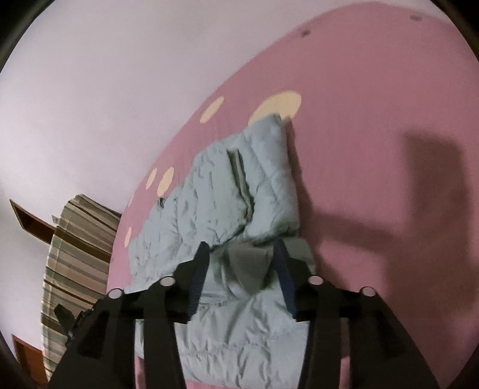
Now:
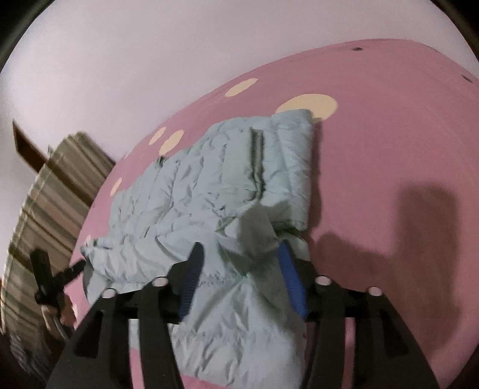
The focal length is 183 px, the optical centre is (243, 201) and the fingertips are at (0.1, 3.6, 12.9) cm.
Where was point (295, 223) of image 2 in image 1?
[288, 226]
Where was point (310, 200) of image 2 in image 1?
[297, 200]
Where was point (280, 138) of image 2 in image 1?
[256, 151]
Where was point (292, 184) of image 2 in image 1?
[276, 191]
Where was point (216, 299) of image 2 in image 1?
[238, 312]
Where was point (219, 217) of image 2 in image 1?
[223, 241]
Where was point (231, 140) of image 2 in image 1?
[215, 165]
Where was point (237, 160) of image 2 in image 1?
[224, 184]
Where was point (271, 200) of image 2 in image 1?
[261, 212]
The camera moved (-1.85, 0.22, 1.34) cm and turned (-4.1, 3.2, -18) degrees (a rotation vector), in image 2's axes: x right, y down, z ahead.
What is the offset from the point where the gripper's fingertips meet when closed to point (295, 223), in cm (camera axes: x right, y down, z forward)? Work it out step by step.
Same point in image 1: (288, 226)
Lens distortion: small
Corrected for the turn = (288, 226) rotated by (4.1, -3.2, 18) degrees = (269, 224)
Disparity in x = 269 − 295 = -26 px
Pixels from centre = 269 − 243 = 26 px
Depth = (focal length × move right − pixels from centre × move ahead) / disparity = (183 × (-1.85) − 26 × 1.34) / (-26) = (-338.55 − 34.84) / (-26) = -373.39 / (-26) = 14.4 cm
Right of the camera ≈ 4.3 cm
Down from the camera ≈ 1.8 cm
From the fingertips = (right, down, depth) − fingertips = (4.3, 1.8, 14.4) − (0.1, 3.6, 12.9) = (4.2, -1.8, 1.5) cm
Between the fingers? no
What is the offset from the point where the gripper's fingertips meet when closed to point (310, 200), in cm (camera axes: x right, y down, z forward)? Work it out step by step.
Same point in image 1: (297, 200)
Lens distortion: small
Corrected for the turn = (297, 200) rotated by (4.1, -3.2, 18) degrees = (286, 202)
Disparity in x = 286 − 310 = -24 px
Pixels from centre = 286 − 243 = 43 px
Depth = (focal length × move right − pixels from centre × move ahead) / disparity = (183 × (-1.85) − 43 × 1.34) / (-24) = (-338.55 − 57.62) / (-24) = -396.17 / (-24) = 16.5 cm
Right of the camera ≈ 6.3 cm
Down from the camera ≈ -0.1 cm
From the fingertips = (right, down, depth) − fingertips = (6.3, -0.1, 16.5) − (0.1, 3.6, 12.9) = (6.2, -3.7, 3.6) cm
Between the fingers? no
